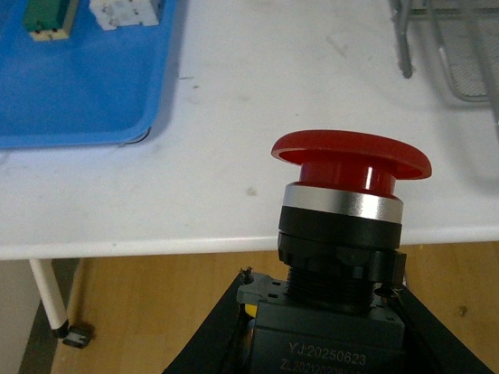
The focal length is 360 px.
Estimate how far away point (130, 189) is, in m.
0.37
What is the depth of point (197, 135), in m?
0.40
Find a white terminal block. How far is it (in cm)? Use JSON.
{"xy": [127, 1], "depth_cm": 43.9}
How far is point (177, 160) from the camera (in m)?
0.38
